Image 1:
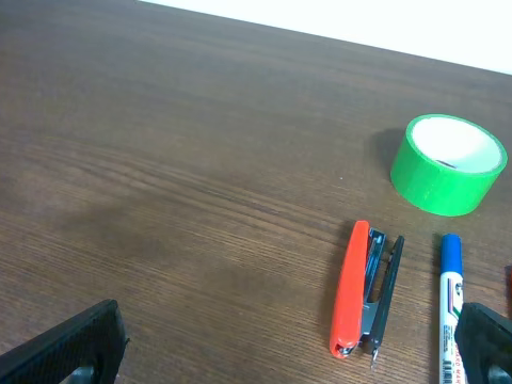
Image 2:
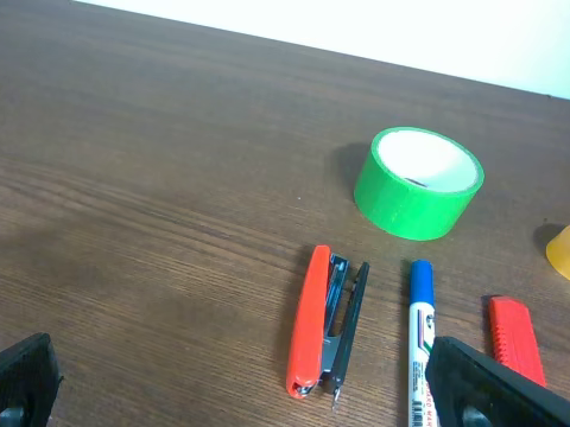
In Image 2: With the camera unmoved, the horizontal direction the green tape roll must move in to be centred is left.
